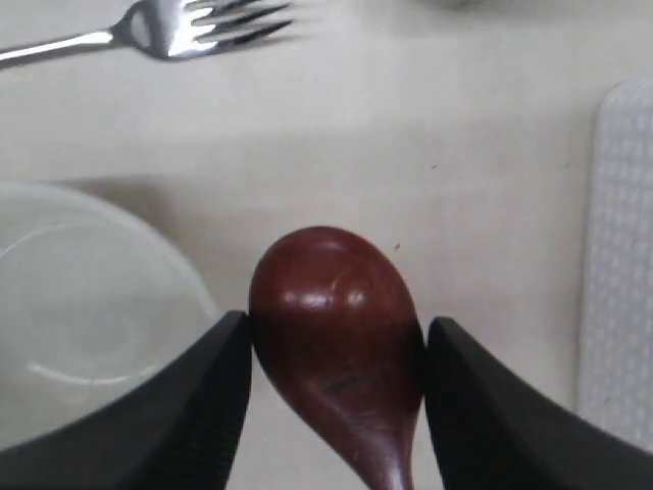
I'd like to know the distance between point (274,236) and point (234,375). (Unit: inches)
5 in.

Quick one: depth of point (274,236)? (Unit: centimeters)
22 cm.

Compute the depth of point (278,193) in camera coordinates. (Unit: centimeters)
22 cm.

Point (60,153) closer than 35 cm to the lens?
Yes.

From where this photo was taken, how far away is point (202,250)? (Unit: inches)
9 in.

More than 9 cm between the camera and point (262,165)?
Yes.

